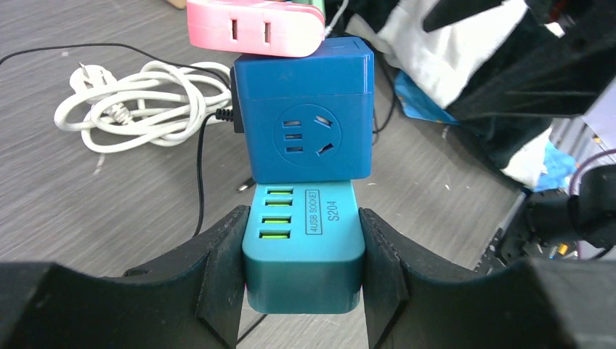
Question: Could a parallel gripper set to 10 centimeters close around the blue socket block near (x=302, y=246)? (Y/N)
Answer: Y

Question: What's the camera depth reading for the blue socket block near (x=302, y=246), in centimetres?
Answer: roughly 11.8 centimeters

